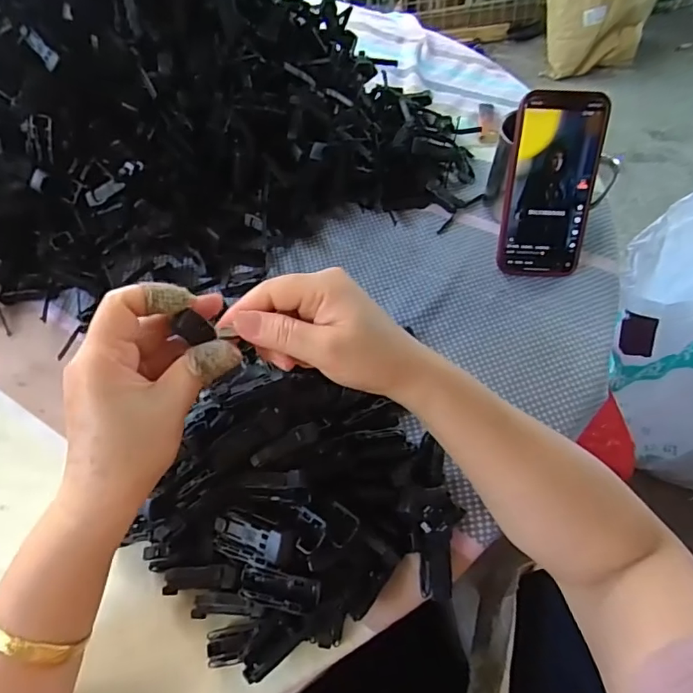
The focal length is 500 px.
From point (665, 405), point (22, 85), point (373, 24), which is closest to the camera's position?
point (22, 85)

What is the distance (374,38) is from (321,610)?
881 millimetres

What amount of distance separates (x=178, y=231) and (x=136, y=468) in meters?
0.30

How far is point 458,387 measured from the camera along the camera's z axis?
0.973ft

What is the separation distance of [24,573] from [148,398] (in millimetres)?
99

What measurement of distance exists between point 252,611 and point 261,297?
0.608 ft

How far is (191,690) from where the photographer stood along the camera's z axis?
296mm

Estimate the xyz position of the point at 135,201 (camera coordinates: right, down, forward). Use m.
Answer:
(-0.198, -0.136, 0.474)

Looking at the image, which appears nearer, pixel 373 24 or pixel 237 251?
pixel 237 251

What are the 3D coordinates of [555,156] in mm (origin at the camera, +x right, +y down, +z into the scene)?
(189, -172, 457)

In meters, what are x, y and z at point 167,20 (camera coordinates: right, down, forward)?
(-0.167, -0.305, 0.472)

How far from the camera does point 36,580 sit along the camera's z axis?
0.786 ft

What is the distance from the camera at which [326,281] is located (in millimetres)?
279

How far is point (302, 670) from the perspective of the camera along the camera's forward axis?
0.30 m

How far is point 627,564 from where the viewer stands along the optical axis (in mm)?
304

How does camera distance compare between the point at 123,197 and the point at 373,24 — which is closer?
the point at 123,197

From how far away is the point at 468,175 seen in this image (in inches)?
23.06

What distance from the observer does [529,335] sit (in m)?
0.46

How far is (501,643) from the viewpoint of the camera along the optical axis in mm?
455

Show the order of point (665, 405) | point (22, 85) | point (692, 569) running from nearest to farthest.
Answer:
point (692, 569) → point (22, 85) → point (665, 405)

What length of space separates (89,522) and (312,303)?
0.512 feet

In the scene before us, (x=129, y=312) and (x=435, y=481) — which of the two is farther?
(x=435, y=481)

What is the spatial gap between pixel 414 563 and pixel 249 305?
19.8cm
